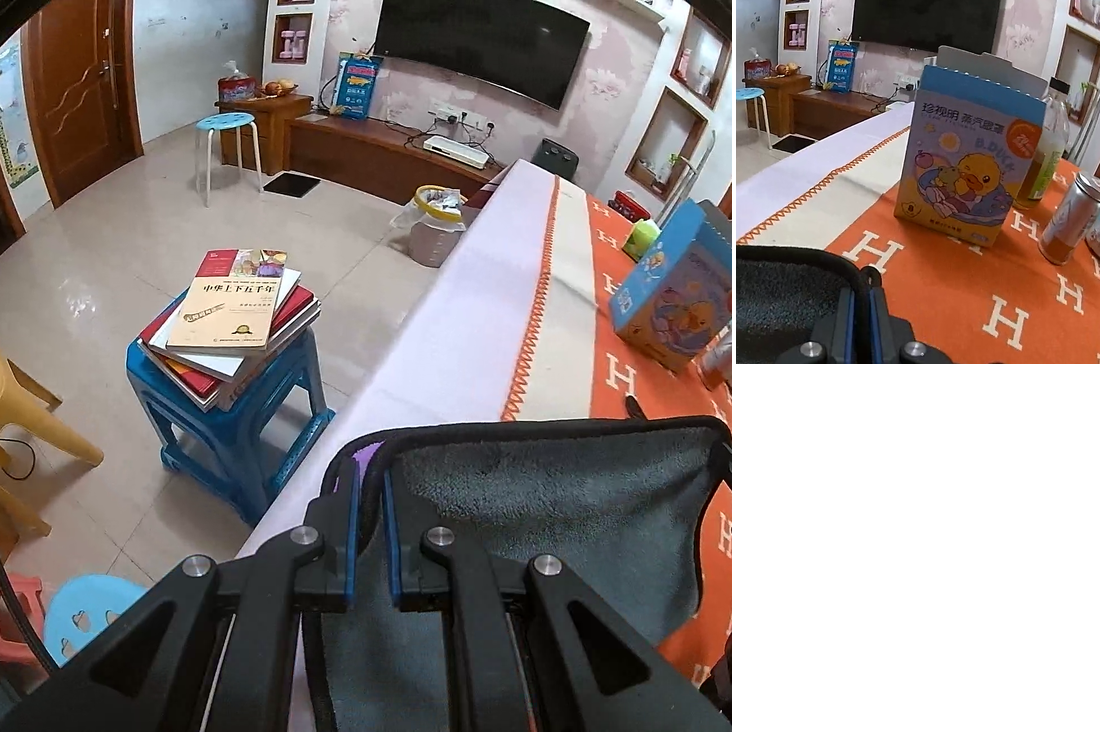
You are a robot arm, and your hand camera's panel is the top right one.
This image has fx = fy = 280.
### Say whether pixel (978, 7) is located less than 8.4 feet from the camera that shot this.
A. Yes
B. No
A. Yes

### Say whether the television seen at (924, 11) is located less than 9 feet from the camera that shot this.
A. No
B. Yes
B. Yes

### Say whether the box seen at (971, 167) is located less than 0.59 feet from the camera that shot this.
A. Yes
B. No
B. No

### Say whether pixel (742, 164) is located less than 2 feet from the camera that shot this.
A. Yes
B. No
B. No

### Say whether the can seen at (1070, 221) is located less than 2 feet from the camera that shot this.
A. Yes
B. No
A. Yes

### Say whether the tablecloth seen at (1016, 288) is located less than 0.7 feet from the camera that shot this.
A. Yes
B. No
B. No

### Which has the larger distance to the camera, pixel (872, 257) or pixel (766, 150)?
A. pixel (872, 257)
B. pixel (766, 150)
B. pixel (766, 150)

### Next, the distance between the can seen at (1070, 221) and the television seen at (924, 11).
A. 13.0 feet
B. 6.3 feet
B. 6.3 feet

